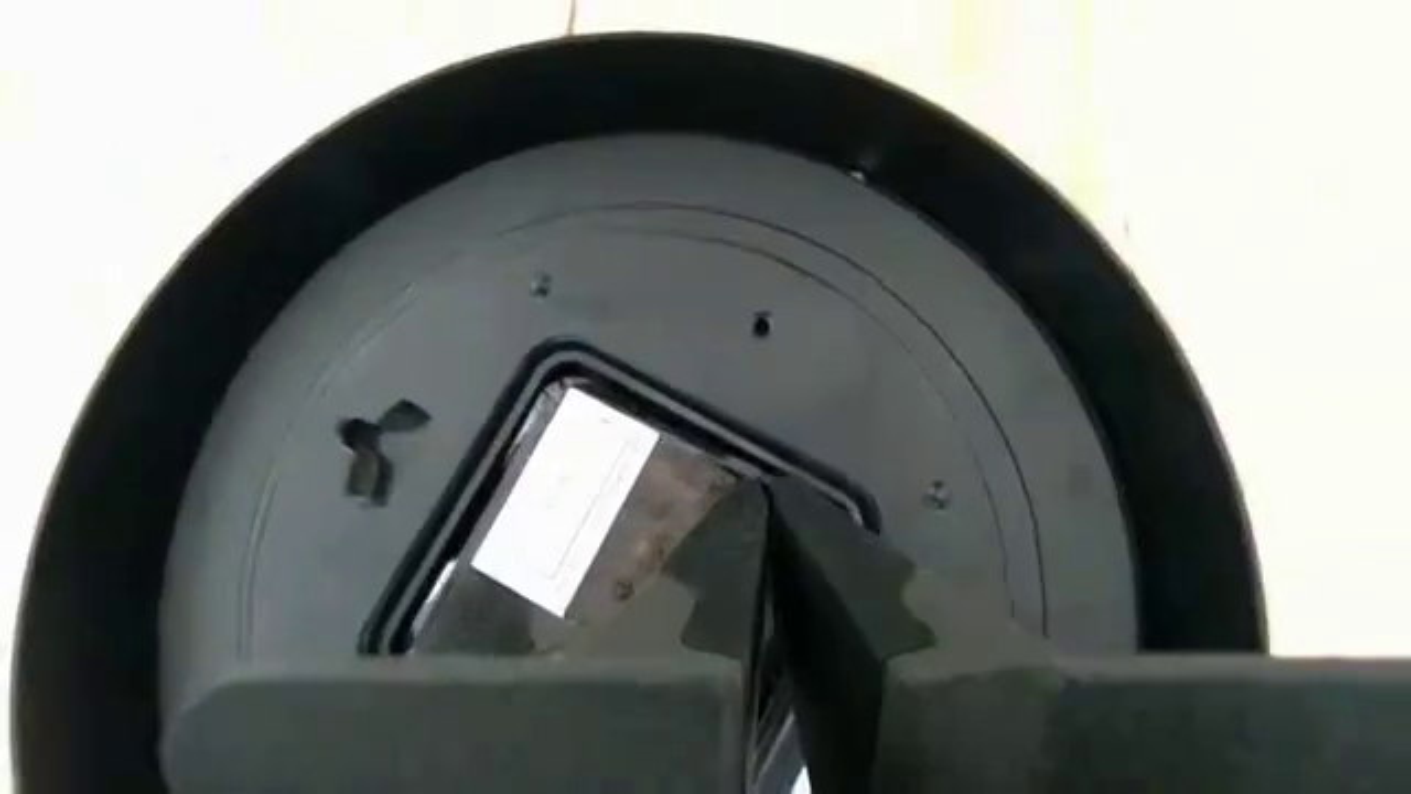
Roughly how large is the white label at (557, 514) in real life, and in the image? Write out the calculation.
True size ≈ 3.6 cm
Edges: (516, 590), (614, 410)
Size in pixels = sqrt((614 - 516)^2 + (590 - 410)^2) = 205 px
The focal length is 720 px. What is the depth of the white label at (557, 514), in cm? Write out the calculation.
Depth = focal length * true size / size in pixels = 720 * 3.6 / 205 = 12.6 cm
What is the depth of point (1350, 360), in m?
0.146
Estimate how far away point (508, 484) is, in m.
0.131
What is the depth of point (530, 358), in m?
0.136
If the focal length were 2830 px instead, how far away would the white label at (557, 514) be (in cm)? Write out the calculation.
Depth = focal length * true size / size in pixels = 2830 * 3.6 / 205 = 49.7 cm
